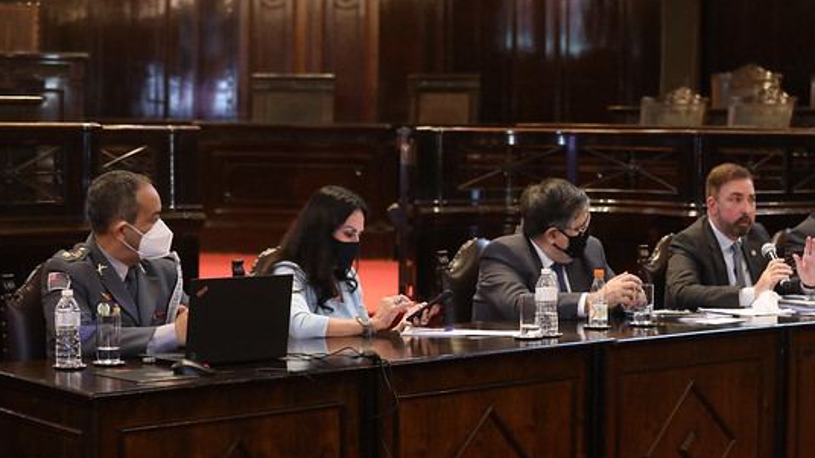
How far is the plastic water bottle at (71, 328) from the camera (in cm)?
370.7
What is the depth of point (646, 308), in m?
4.699
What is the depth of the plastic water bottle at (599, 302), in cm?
457.4
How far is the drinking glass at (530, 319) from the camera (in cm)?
432.4
